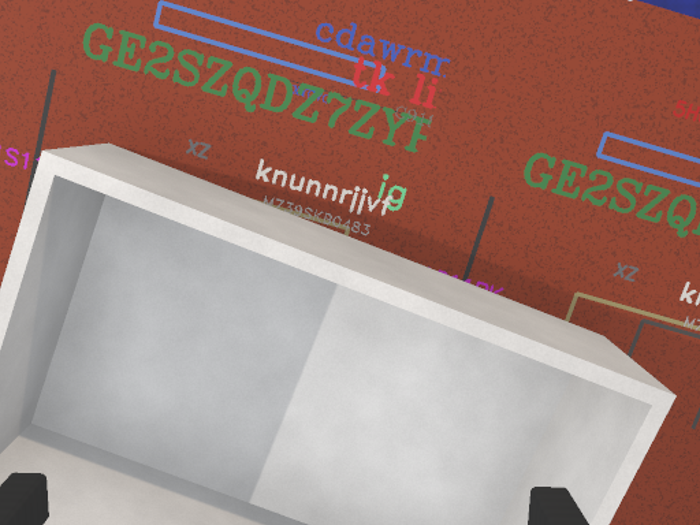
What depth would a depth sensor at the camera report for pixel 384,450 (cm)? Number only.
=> 32.9
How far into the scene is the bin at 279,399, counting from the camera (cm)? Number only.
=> 32.4
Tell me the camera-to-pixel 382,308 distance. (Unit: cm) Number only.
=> 31.6
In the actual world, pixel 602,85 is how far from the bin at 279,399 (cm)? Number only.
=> 19.1
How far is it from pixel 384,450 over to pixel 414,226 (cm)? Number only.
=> 10.3
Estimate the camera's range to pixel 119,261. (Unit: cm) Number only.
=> 31.1
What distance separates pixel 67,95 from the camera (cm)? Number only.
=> 30.0
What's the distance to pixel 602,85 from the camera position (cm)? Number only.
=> 30.3
